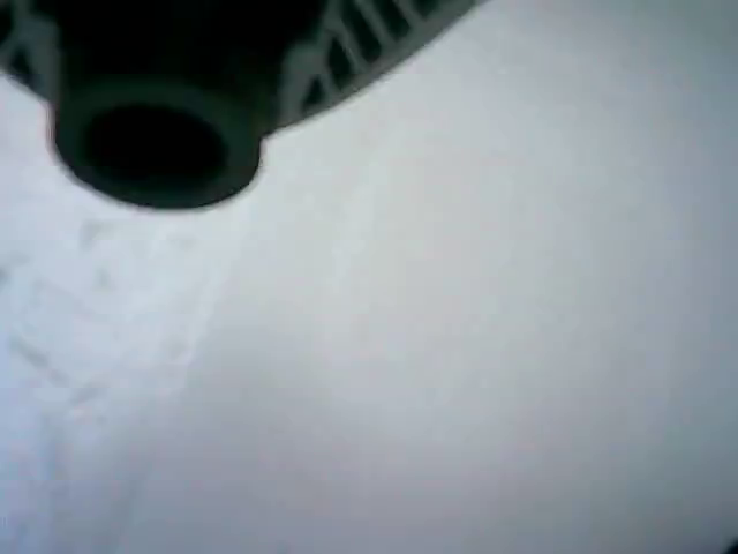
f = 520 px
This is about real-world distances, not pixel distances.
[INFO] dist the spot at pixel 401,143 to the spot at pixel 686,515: 0.208 m
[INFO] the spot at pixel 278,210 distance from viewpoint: 0.185 m
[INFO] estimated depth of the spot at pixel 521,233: 0.188 m
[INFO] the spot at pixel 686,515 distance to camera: 0.234 m
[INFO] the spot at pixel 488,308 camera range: 0.198 m
